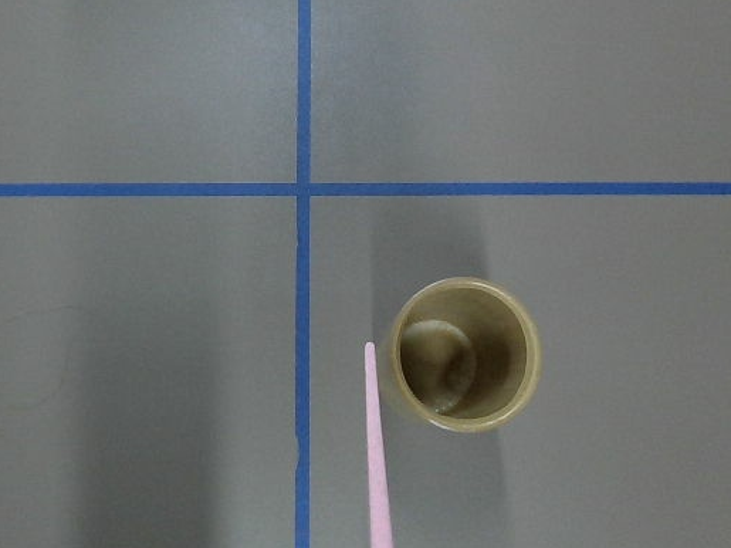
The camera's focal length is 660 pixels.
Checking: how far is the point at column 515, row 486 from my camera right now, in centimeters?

46.2 centimeters.

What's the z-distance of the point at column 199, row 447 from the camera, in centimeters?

45.3 centimeters.

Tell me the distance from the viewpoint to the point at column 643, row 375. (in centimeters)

48.2 centimeters.

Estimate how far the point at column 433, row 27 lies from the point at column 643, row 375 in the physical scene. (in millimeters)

309 millimeters.

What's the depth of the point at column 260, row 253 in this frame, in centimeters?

48.2 centimeters.

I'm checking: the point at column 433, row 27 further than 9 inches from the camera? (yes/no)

Yes.

